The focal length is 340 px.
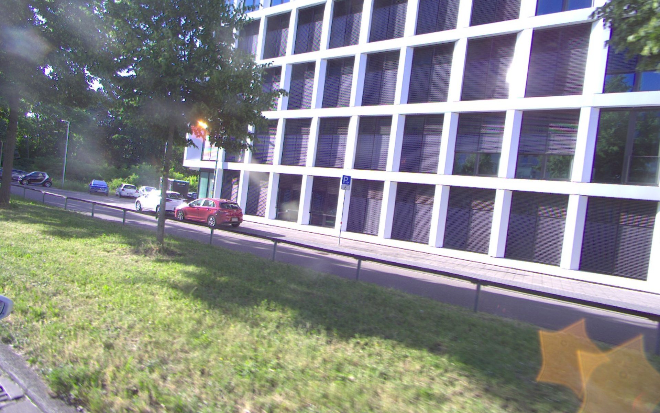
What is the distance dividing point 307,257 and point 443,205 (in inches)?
315

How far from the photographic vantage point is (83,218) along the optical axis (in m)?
14.2

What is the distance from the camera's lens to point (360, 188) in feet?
62.1

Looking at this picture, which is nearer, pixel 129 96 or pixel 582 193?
pixel 129 96

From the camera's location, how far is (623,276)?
13.0 m

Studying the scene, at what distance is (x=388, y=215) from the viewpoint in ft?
58.6

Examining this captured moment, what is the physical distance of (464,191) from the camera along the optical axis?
1606 cm

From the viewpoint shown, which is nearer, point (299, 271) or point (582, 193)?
point (299, 271)

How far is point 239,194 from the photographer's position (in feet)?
77.1

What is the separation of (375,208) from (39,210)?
15.0 metres

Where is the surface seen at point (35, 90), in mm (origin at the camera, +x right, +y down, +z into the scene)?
(-9972, -4059, 11423)

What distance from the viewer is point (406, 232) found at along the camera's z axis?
17.5m

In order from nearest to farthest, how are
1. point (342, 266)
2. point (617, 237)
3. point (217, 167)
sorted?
point (342, 266)
point (617, 237)
point (217, 167)

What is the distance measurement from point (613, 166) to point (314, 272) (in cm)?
2495

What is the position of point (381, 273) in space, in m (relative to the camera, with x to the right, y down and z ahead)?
(1.56, 1.73, 10.59)

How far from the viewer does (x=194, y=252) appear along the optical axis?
8.61 m

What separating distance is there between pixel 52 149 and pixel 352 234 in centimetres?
8054

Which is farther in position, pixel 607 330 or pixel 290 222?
pixel 290 222

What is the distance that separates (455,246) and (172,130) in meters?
13.3

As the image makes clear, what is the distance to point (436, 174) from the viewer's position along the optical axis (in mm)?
16975

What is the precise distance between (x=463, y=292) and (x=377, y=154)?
423 inches

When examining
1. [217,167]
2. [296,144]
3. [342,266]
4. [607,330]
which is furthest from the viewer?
[217,167]

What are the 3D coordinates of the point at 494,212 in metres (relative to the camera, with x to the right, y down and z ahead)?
(7.28, -0.14, 15.15)
